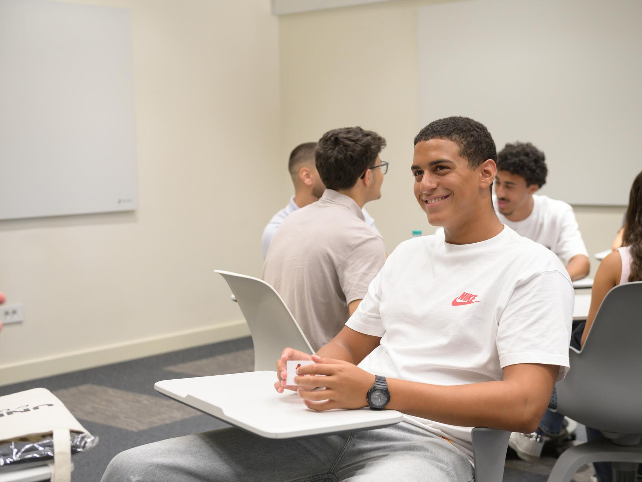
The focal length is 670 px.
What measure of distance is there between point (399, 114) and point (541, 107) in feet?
3.82

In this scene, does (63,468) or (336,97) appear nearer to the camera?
(63,468)

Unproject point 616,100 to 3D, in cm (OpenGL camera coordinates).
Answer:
(194, 92, -439)

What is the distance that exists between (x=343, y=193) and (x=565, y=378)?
1018 mm

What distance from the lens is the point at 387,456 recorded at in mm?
1487

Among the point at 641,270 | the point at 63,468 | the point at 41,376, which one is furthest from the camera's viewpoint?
the point at 41,376

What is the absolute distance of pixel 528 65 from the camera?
4713 mm

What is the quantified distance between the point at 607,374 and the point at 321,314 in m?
0.93

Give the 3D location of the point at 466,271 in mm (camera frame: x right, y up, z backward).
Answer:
(360, -74, -1659)

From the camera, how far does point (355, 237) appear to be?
89.7 inches

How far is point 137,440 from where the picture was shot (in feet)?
11.0

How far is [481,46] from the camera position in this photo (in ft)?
16.1

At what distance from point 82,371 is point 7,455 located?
11.9 ft

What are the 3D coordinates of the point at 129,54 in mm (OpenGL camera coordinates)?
(-1379, 1348, -4881)

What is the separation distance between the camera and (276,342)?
220 cm

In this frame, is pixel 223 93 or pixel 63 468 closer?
pixel 63 468

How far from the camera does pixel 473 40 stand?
194 inches

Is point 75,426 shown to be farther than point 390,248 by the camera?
No

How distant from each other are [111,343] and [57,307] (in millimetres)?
504

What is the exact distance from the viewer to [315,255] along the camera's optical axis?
2290 millimetres

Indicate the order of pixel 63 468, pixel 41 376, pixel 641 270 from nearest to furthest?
pixel 63 468, pixel 641 270, pixel 41 376

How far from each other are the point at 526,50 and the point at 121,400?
3.56 m

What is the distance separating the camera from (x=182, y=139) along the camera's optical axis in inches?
208
